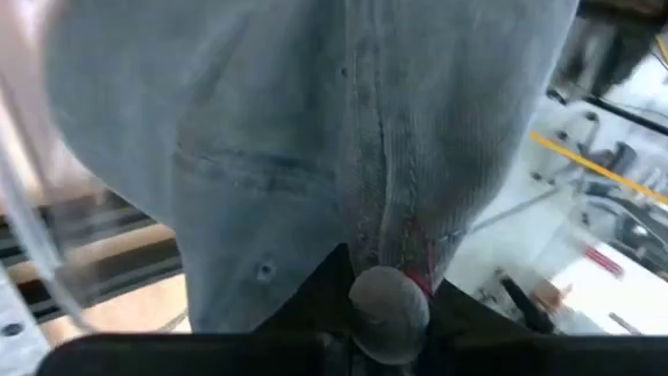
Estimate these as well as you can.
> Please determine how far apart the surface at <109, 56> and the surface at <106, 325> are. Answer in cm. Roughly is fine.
The Euclidean distance from the surface at <109, 56> to the surface at <106, 325> measures 20 cm.
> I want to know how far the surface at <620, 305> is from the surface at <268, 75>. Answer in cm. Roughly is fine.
Straight-line distance, the surface at <620, 305> to the surface at <268, 75>: 486 cm.
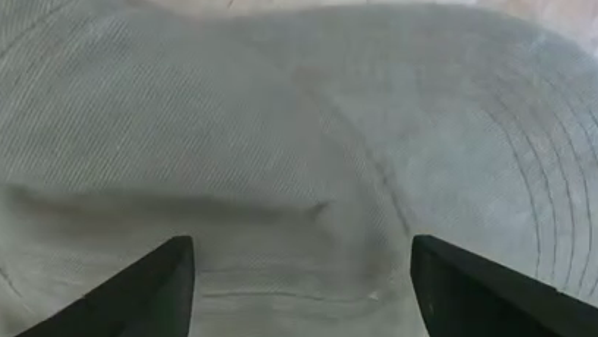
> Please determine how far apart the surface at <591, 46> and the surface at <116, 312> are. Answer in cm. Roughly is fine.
The Euclidean distance from the surface at <591, 46> to the surface at <116, 312> measures 17 cm.
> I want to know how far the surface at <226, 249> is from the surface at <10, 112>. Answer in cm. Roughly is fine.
Straight-line distance, the surface at <226, 249> to the surface at <10, 112>: 7 cm.
